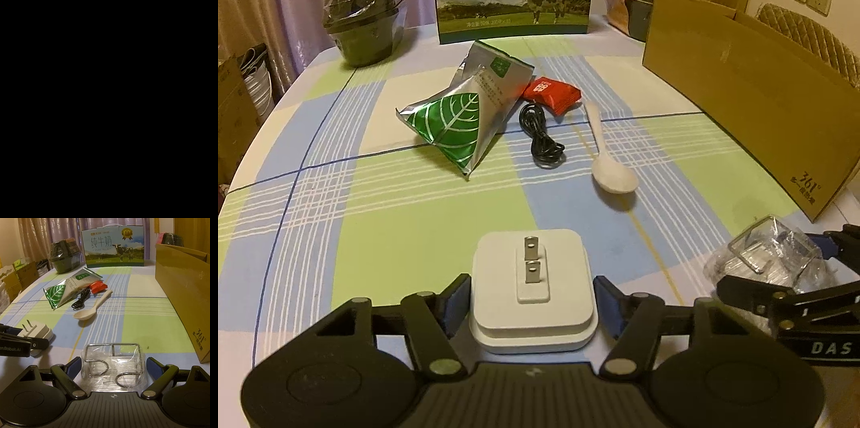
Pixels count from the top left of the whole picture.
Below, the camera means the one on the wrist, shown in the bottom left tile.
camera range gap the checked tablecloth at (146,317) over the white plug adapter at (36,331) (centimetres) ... 4
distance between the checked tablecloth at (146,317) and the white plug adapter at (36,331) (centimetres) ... 21
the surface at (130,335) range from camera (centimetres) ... 20
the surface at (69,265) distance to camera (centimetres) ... 54
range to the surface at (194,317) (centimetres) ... 15
